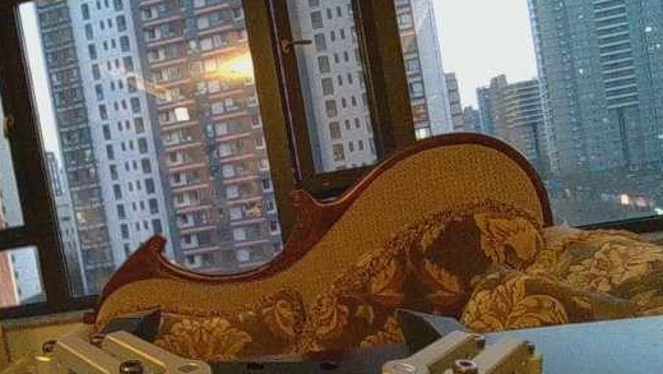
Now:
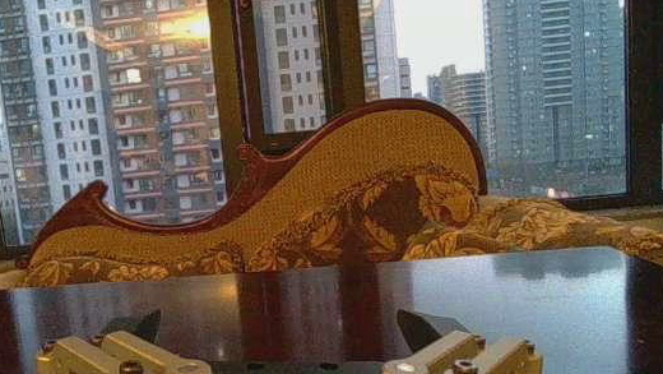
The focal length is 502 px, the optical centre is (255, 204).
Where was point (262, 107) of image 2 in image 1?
[308, 135]
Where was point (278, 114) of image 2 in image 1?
[326, 140]
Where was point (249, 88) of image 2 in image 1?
[295, 118]
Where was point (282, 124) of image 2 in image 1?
[330, 149]
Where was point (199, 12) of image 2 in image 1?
[241, 47]
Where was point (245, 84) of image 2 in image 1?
[291, 115]
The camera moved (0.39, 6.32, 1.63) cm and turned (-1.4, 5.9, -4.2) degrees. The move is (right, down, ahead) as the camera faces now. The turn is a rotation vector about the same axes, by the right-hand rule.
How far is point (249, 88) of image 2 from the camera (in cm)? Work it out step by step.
Match in image 1: (295, 118)
Lens distortion: small
Corrected for the turn = (295, 118) rotated by (1.4, -5.9, 4.2) degrees = (250, 107)
Shift in y = 107 - 88 = 19 px
Pixels from centre = 107 - 204 = -97 px
Depth = (focal length * move down - pixels from centre * move ahead) / shift = (502 * 6.32 - (-97) * 1.63) / 19 = (3172.64 - (-158.11)) / 19 = 3330.75 / 19 = 175.3 cm
